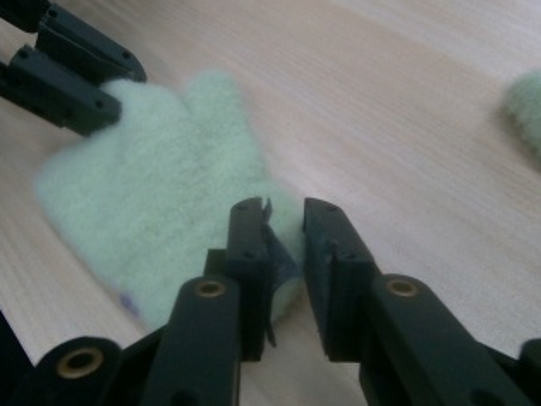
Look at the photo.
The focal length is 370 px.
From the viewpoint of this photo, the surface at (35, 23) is 13.7cm away.
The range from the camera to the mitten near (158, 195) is 11.9cm.
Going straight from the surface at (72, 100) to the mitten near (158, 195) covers 4.8cm.
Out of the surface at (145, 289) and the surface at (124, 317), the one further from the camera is the surface at (124, 317).
